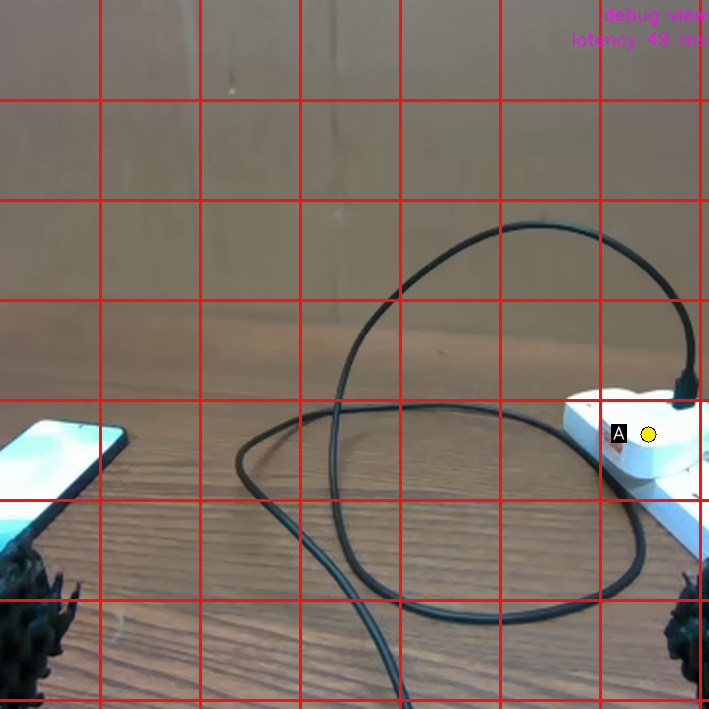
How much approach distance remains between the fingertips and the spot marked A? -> 24.9 centimetres.
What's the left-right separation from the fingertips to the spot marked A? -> Right 15.3 centimetres.
